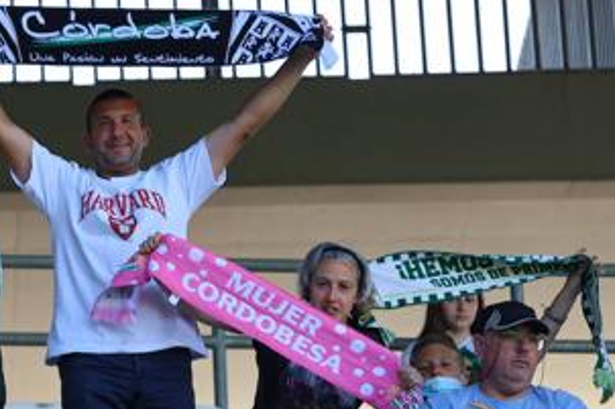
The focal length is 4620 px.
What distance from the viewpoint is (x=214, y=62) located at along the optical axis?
14017 mm

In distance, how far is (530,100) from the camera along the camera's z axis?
90.1 ft

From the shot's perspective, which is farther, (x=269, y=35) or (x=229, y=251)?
(x=229, y=251)

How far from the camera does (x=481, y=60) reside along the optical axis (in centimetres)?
2911

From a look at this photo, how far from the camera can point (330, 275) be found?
12.7 m

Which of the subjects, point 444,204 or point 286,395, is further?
point 444,204

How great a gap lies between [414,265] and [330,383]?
2194 mm

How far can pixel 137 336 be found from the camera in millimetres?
12093

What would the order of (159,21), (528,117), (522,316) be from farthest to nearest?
(528,117), (159,21), (522,316)

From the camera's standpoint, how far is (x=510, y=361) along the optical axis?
38.6 ft

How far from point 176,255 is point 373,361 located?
60 centimetres

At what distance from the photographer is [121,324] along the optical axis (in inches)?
475

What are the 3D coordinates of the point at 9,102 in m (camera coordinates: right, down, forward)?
(-1.74, -0.59, 26.92)

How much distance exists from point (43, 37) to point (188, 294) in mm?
1684

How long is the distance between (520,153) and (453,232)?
6.26 ft

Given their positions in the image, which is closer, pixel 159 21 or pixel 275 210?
pixel 159 21

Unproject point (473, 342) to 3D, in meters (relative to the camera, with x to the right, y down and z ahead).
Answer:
(0.48, 0.40, 13.41)

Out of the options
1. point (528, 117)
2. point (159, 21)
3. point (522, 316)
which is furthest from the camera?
point (528, 117)

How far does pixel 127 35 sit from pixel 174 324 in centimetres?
190

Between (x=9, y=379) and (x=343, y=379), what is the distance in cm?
2065

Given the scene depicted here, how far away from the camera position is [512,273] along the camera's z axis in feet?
47.6

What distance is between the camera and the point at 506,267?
1454 centimetres

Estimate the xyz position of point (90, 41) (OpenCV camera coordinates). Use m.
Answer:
(-0.65, -0.49, 13.92)
